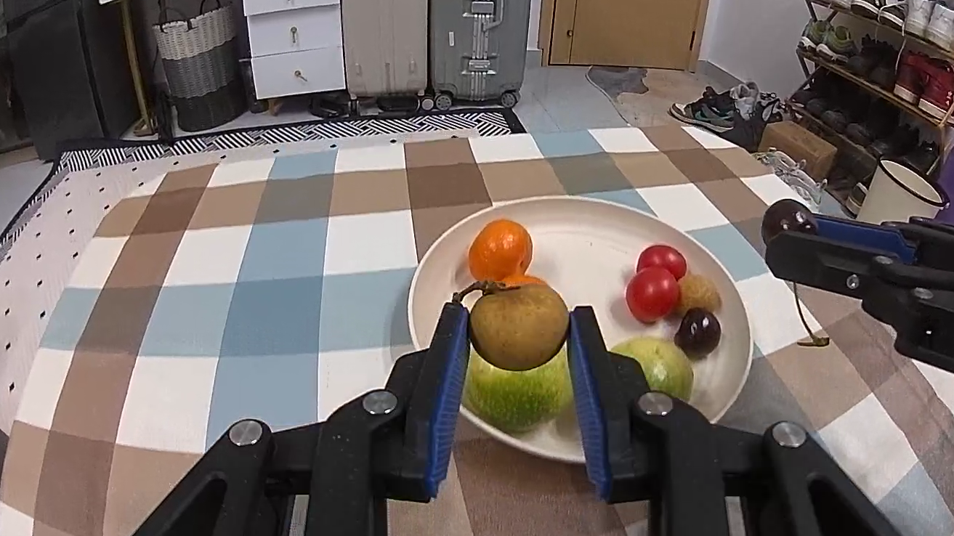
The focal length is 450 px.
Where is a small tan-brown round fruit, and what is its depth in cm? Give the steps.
Position in the image: (519, 325)
Edges: (511, 288), (529, 369)
Span in the image = √((529 − 511)² + (369 − 288)²) = 83 px
Physical span ≈ 2.2 cm
Depth = focal length × physical span ÷ span in the image = 450 × 2.2 ÷ 83 = 11.9 cm
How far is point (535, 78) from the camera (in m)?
1.945
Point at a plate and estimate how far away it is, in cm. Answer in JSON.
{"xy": [588, 242], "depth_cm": 31.5}
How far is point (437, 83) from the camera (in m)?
1.538
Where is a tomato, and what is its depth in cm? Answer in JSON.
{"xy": [652, 292], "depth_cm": 24.5}
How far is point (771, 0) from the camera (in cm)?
171.8
